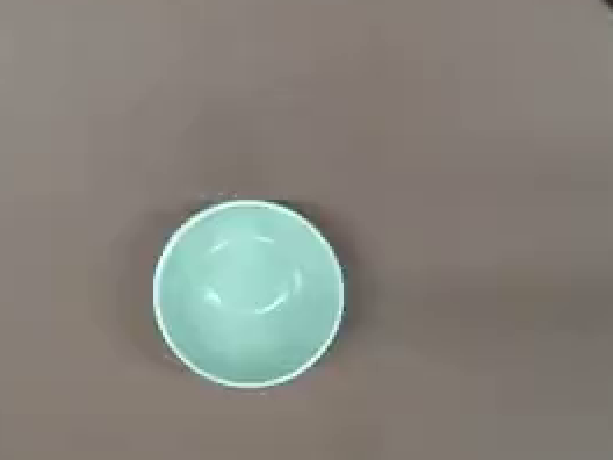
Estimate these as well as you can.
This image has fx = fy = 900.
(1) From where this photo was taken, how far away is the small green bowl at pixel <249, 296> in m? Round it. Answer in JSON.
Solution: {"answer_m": 0.61}
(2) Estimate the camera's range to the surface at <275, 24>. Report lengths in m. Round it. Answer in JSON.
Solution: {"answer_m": 0.60}
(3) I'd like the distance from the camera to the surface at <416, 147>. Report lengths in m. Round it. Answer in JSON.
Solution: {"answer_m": 0.62}
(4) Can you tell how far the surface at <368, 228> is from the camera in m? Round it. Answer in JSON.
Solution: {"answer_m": 0.62}
